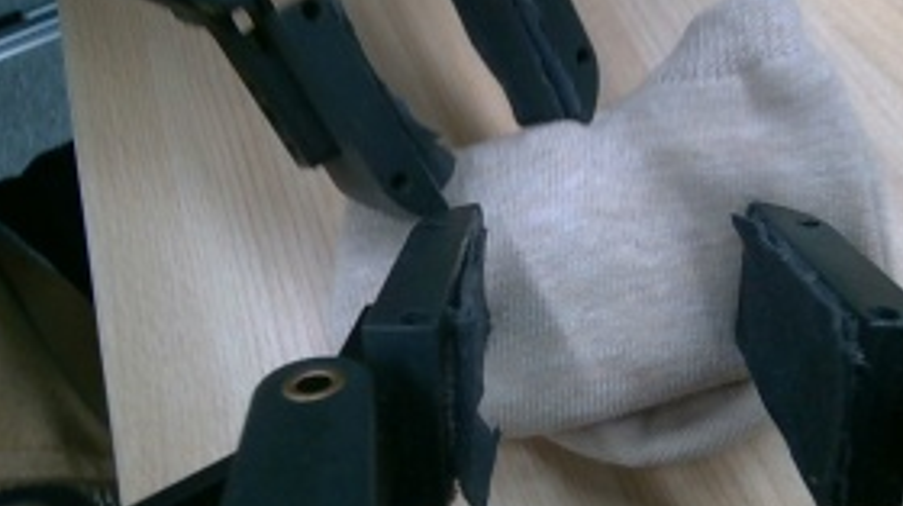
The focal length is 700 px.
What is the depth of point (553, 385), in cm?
10.5
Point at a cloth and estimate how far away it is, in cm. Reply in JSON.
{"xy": [607, 198], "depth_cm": 10.9}
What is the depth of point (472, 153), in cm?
12.2
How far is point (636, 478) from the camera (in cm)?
11.8
